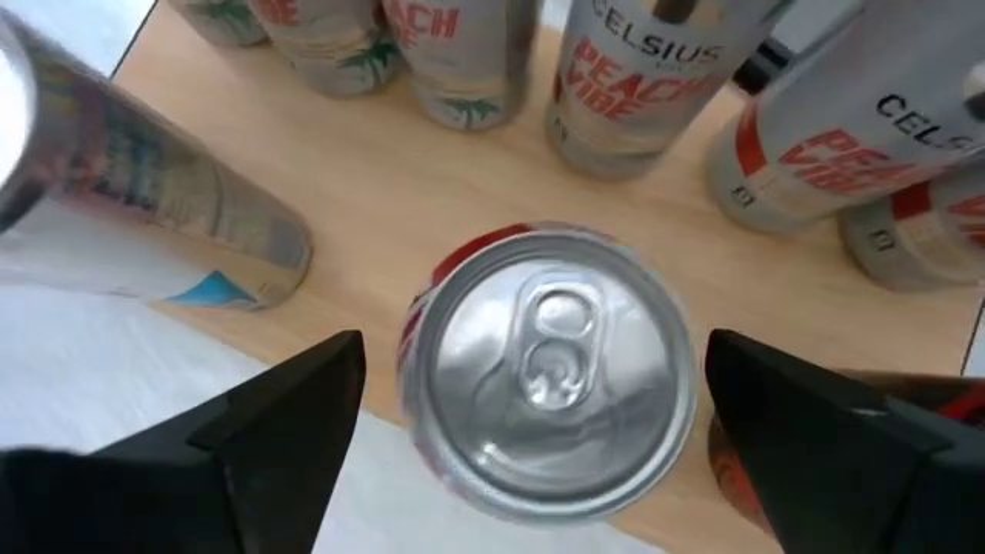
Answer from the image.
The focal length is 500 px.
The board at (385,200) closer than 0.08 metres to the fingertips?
no
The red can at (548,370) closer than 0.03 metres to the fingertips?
yes
